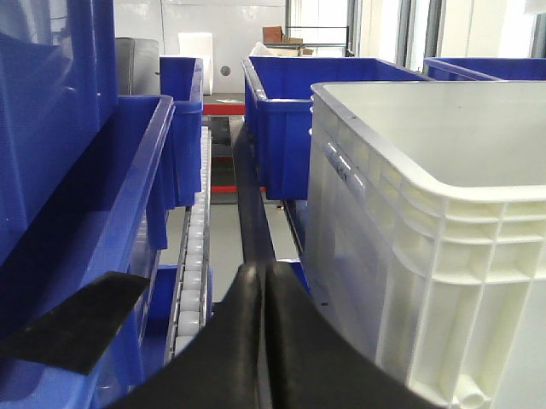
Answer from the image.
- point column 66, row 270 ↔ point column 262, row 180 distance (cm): 33.3
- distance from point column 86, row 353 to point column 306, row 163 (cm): 54.4
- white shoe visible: No
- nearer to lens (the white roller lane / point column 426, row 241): point column 426, row 241
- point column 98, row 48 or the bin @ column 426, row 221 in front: bin @ column 426, row 221
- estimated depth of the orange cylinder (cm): Can't see any orange cylinder
